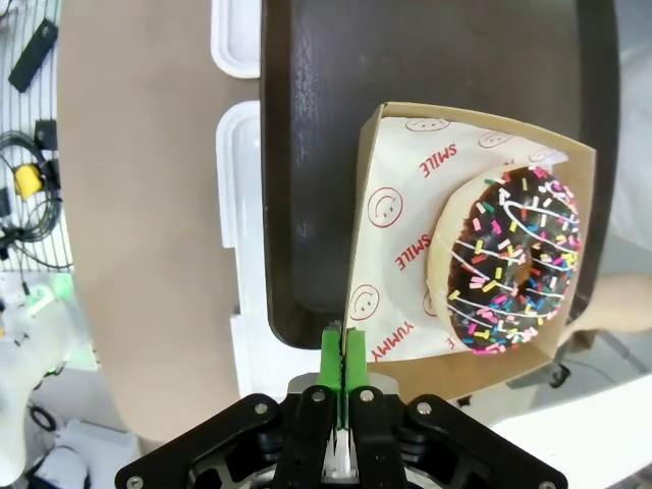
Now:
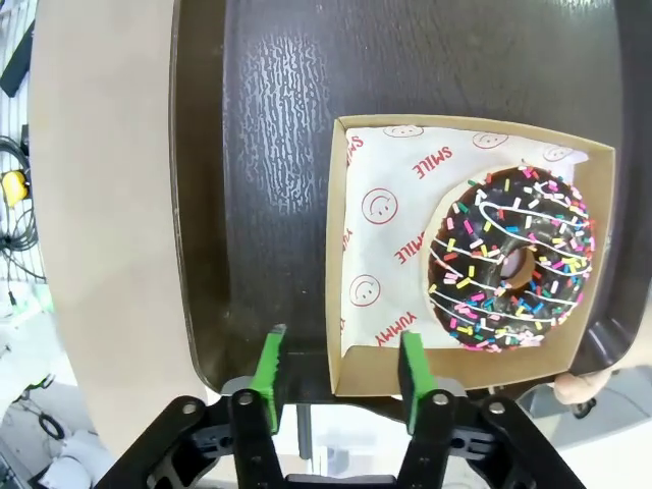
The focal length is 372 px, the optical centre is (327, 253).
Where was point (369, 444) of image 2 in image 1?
hidden
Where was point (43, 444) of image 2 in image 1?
[35, 437]
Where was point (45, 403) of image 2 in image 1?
[36, 396]
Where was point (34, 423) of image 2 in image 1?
[26, 415]
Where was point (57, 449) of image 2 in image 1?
[50, 441]
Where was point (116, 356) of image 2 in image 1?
[143, 334]
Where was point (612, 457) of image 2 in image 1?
[587, 420]
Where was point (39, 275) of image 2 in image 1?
[52, 264]
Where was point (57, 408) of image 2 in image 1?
[48, 399]
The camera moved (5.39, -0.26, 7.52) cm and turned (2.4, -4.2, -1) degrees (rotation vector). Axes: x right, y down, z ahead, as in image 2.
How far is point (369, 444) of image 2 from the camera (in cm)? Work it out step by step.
In image 1: hidden, so can't triangulate
Depth ≈ 48.1 cm
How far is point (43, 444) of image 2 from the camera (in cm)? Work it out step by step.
In image 1: (35, 437)
Lens distortion: too large to triangulate
Depth ≈ 174.9 cm
